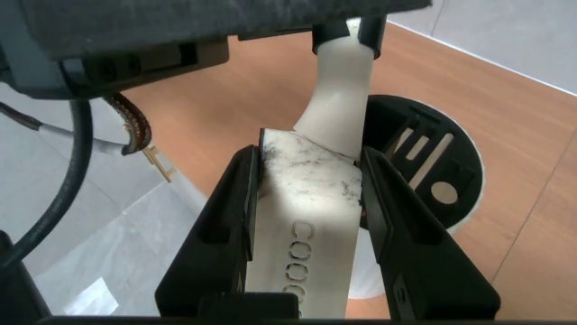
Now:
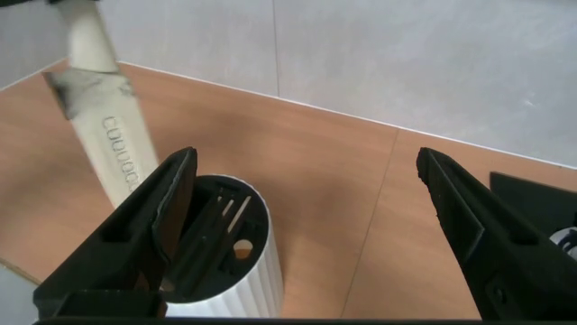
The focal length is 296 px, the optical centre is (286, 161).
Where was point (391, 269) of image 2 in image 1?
[556, 267]
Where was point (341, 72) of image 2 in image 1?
[542, 12]
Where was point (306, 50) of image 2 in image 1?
out of view
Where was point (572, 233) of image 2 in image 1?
out of view
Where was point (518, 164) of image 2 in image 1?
out of view
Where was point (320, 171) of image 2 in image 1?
[474, 131]
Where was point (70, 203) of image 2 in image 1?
[205, 105]
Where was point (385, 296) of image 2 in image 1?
[542, 294]
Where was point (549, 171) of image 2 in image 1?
out of view
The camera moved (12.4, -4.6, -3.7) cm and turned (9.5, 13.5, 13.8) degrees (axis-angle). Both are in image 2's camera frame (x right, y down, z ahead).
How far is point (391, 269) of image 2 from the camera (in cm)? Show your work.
In image 1: (556, 267)
Lens distortion: small
Corrected for the turn = (556, 267) rotated by (-9.5, -13.5, -13.8) degrees = (479, 248)
Parallax in x = 479 − 391 = 88 px
Pixels from centre = 479 − 286 = 193 px
Depth = (focal length × move right − pixels from centre × move ahead) ÷ parallax = (296 × 12.4 − 193 × (-3.7)) ÷ 88 = (3670.4 − (-714.1)) ÷ 88 = 4384.5 ÷ 88 = 49.8 cm
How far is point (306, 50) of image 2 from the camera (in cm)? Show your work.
In image 1: out of view, so can't triangulate
Depth ≈ 67.1 cm
